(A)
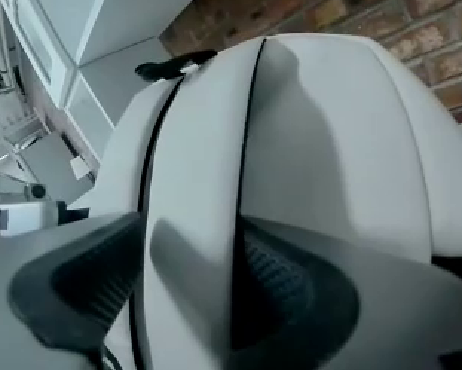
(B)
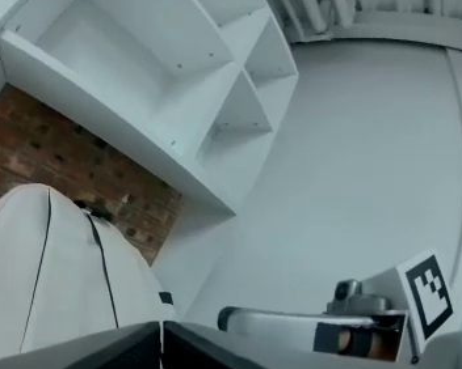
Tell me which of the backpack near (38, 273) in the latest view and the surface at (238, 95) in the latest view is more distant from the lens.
surface at (238, 95) in the latest view
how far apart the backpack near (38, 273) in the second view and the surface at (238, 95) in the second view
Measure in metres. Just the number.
0.653
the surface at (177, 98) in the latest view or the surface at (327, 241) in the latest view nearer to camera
surface at (177, 98) in the latest view
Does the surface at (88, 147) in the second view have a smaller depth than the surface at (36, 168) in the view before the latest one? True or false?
true
